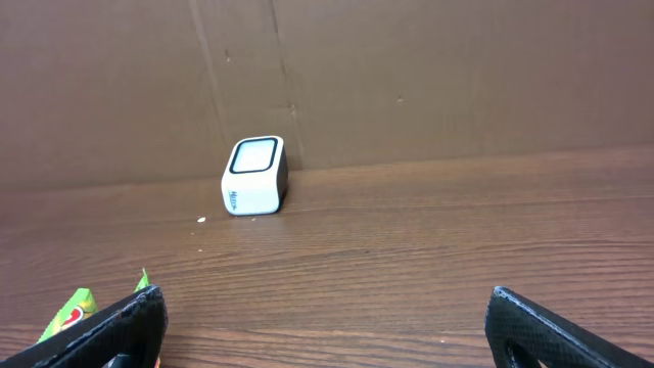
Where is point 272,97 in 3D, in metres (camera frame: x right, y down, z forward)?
(-0.094, -0.155, 0.605)

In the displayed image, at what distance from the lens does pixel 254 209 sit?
0.514 metres

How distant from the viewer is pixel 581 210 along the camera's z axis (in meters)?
0.409

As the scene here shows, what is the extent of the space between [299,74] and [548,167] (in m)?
0.433

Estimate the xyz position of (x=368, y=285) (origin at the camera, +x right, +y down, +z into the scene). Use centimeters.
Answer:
(4.7, 10.9, 35.0)

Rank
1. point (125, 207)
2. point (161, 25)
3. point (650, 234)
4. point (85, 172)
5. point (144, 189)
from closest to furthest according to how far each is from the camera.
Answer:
point (650, 234) < point (161, 25) < point (125, 207) < point (144, 189) < point (85, 172)

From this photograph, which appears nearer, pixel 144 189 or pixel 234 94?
pixel 234 94

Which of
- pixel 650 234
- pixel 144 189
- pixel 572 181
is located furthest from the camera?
pixel 144 189

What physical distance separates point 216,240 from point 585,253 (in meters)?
0.447

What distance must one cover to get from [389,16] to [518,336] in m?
0.535

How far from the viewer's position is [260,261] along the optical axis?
41.3 centimetres

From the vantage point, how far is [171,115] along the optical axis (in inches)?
25.63

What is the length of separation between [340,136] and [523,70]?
31.5cm

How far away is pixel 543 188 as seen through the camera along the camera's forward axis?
18.27 inches

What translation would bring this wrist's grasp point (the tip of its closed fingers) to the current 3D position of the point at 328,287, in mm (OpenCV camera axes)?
(5, 78, 261)

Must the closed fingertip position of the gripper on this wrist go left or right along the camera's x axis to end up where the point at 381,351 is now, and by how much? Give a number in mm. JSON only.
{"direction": "right", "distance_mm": 49}

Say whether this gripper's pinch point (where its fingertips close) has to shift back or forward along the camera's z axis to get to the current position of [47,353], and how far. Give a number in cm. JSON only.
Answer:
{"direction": "back", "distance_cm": 3.6}

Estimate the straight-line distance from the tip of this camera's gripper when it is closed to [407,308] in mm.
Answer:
249

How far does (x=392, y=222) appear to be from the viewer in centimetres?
44.6

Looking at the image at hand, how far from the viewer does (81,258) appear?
481mm

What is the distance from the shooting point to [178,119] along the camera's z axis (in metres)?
0.653

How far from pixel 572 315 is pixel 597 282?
0.178ft

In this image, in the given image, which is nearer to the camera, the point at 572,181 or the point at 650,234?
the point at 650,234

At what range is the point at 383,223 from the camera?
0.447m

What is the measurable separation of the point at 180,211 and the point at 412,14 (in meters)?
0.498

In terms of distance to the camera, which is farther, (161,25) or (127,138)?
(127,138)

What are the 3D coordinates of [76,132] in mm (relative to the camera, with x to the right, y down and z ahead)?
(-532, -108, 705)
